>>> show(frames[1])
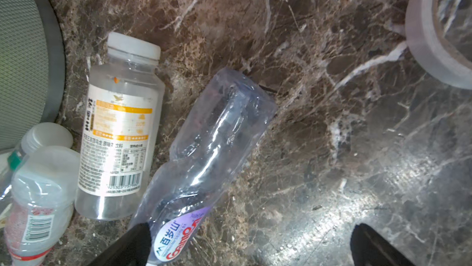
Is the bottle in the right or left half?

left

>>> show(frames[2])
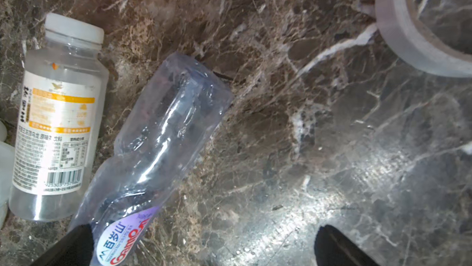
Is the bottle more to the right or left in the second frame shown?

left

